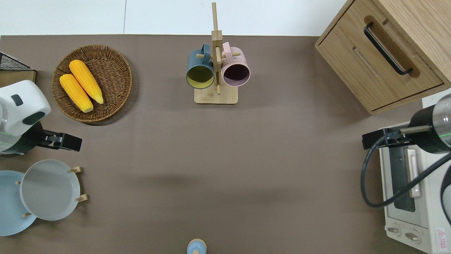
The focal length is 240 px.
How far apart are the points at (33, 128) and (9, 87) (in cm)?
7.9
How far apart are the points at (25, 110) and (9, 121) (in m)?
0.027
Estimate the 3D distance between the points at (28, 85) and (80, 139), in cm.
15.6
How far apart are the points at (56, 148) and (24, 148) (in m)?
0.067
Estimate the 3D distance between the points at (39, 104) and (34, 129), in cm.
7.3
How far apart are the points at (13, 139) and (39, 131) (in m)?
0.060
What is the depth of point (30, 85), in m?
0.403
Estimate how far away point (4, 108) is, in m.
0.371
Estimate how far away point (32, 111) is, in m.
0.389
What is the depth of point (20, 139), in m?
0.414
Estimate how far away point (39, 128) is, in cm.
45.2
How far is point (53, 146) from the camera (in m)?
0.499
